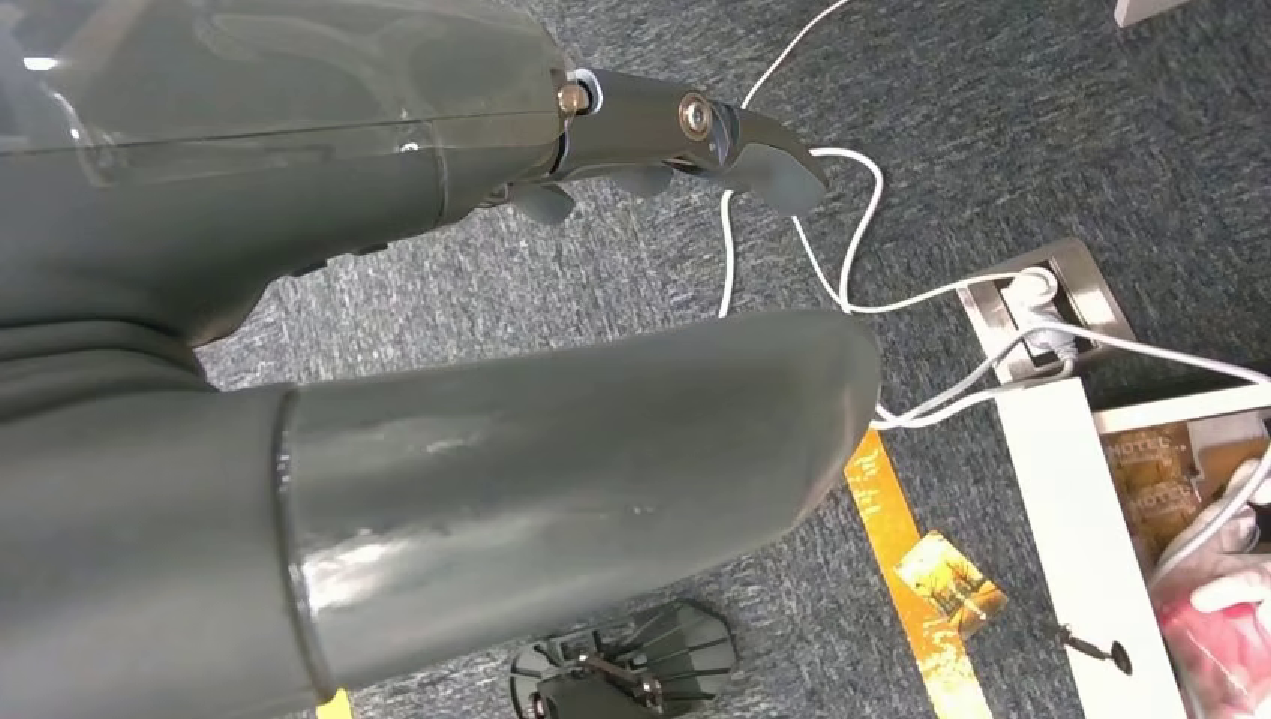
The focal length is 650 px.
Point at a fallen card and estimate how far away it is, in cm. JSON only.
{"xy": [949, 586], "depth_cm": 56.8}
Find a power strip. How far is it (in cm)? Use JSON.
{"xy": [1042, 307], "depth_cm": 57.0}
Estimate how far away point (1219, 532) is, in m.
0.482
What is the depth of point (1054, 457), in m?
0.494
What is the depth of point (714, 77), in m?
0.702
